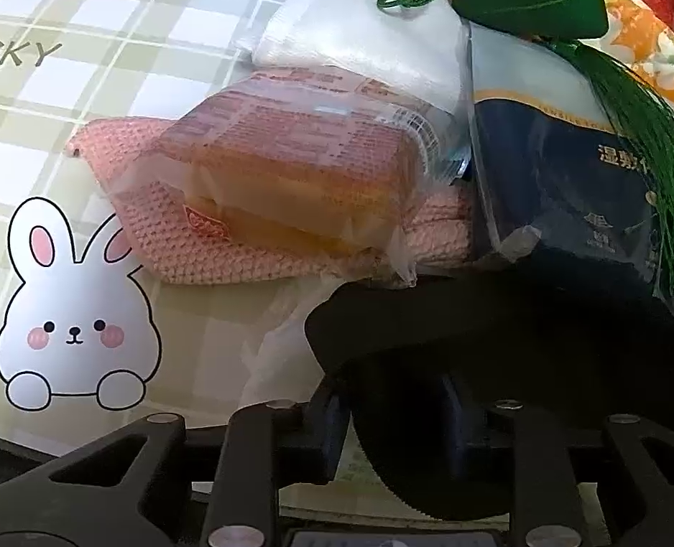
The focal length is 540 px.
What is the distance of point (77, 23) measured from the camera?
26.4 centimetres

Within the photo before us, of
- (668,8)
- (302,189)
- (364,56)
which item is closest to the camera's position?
(302,189)

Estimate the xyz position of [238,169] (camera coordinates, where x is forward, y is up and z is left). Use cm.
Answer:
(17.0, 3.3, 3.2)

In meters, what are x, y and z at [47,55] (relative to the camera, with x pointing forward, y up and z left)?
(0.249, 0.117, 0.163)

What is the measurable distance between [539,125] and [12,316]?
0.734 ft

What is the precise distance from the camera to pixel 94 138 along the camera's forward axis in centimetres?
22.0

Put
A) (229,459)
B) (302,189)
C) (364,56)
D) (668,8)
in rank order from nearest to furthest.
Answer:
1. (229,459)
2. (302,189)
3. (364,56)
4. (668,8)

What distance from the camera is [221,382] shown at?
7.78 inches

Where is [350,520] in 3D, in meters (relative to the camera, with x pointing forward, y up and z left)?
(0.185, -0.092, -0.003)

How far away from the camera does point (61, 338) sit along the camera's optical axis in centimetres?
19.0

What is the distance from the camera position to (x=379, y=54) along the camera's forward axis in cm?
21.2

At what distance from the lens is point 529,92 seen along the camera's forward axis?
0.663 ft

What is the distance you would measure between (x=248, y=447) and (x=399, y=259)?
10.8 centimetres

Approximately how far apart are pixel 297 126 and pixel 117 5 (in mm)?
190

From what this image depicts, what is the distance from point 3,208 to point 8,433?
99 mm

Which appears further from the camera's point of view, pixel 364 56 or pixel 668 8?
pixel 668 8

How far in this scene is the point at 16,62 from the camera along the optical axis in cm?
24.3

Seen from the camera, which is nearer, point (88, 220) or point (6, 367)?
point (6, 367)

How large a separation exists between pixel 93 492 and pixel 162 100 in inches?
8.78

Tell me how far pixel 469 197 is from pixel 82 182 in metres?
0.17

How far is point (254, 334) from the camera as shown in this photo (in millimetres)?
209

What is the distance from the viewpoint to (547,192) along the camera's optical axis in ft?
0.59

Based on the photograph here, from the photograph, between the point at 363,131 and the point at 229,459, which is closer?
the point at 229,459
